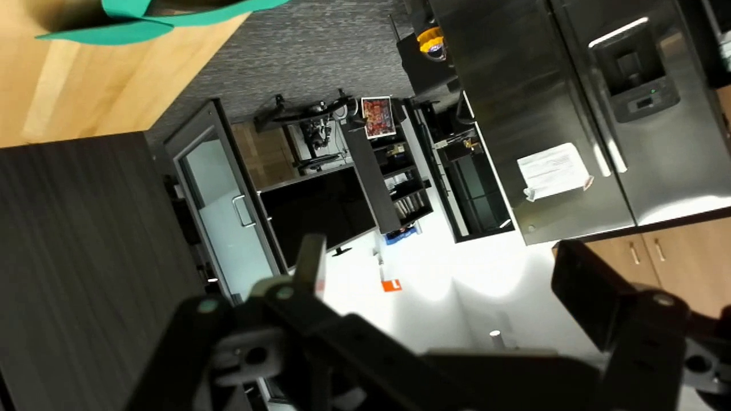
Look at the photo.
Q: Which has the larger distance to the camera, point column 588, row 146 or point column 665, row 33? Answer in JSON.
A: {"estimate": "point column 588, row 146"}
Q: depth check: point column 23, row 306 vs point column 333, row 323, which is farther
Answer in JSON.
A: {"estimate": "point column 23, row 306"}
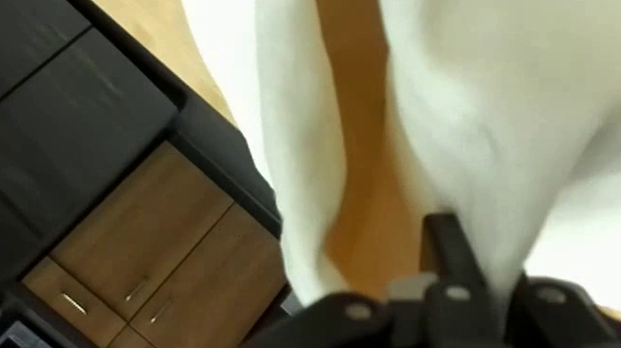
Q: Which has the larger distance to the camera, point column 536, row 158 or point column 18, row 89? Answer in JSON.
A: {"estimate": "point column 18, row 89"}
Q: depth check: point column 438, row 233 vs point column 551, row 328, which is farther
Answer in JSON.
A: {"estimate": "point column 438, row 233"}
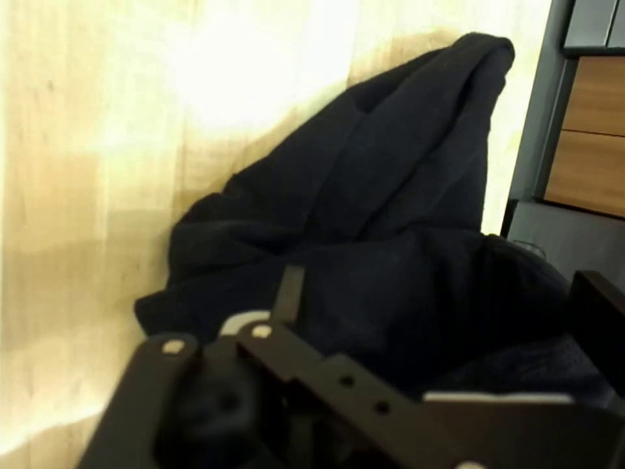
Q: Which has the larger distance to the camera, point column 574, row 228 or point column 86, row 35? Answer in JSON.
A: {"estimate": "point column 574, row 228"}
